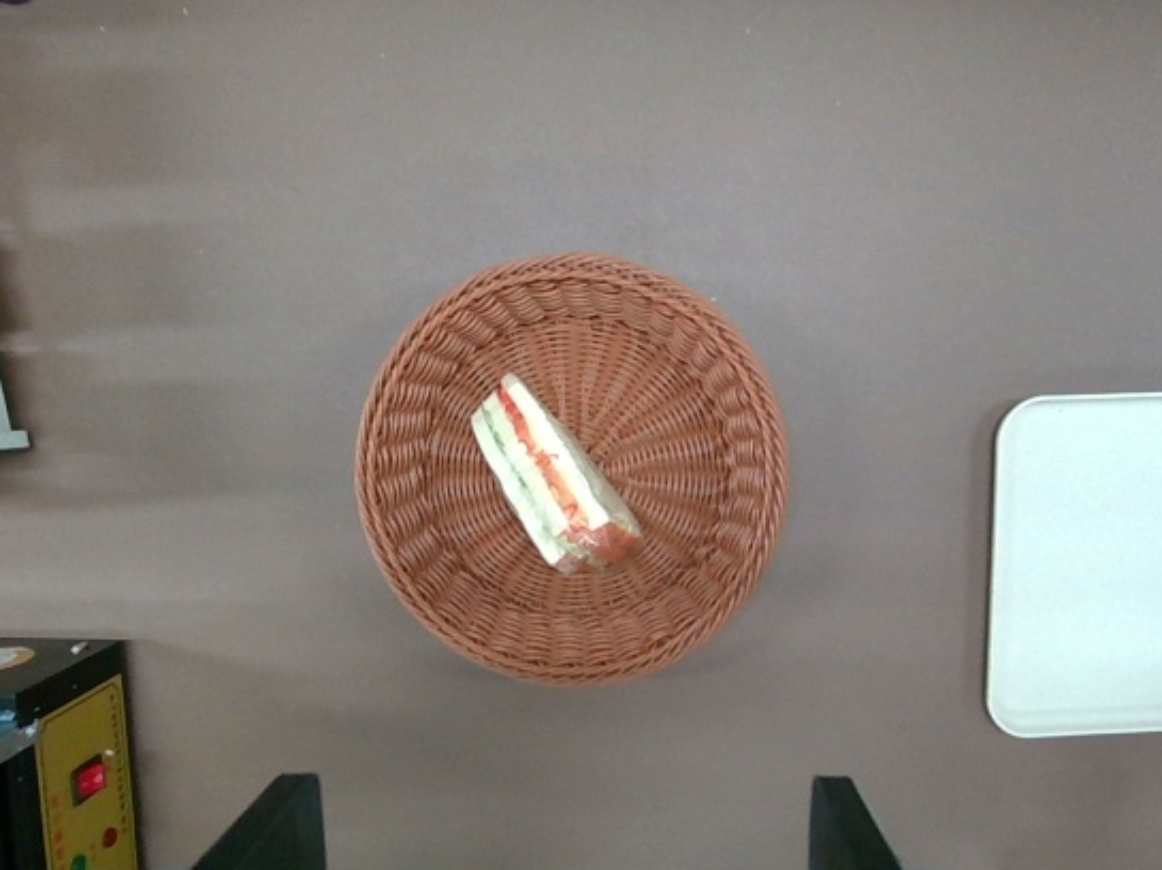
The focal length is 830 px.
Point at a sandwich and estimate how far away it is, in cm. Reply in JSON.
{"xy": [553, 476], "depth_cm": 51.3}
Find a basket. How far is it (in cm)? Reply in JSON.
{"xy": [427, 555], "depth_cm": 59.6}
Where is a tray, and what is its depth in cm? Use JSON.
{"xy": [1152, 566], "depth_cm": 63.5}
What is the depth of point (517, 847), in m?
0.67
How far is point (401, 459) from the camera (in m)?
0.58
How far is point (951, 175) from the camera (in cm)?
58.8
